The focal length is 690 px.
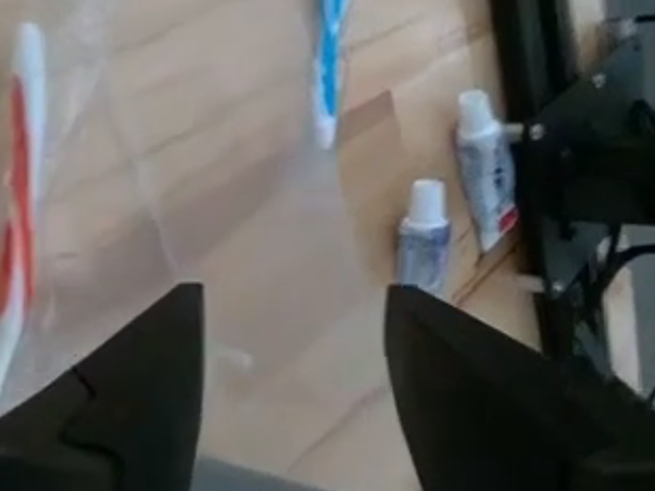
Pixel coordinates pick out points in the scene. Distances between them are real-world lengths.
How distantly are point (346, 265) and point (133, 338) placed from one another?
25.7cm

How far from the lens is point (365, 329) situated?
1.167ft

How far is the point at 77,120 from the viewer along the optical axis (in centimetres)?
21.9

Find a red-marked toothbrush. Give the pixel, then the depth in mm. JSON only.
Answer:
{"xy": [22, 188], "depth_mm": 203}

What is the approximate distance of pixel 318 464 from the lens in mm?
336

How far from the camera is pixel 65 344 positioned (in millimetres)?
223

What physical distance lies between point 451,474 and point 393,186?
0.930ft

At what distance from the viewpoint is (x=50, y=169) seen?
21.3cm

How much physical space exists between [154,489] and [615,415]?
0.05m

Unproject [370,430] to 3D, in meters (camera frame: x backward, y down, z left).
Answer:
(-0.367, 0.094, -0.020)

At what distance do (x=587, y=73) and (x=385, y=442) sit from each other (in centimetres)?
28.3

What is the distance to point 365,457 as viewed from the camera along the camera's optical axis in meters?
0.36

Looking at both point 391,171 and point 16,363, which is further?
point 391,171

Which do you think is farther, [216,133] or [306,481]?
[306,481]

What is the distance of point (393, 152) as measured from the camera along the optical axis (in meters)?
0.36

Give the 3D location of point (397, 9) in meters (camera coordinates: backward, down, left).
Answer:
(-0.353, -0.120, -0.035)

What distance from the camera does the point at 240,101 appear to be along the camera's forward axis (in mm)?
274
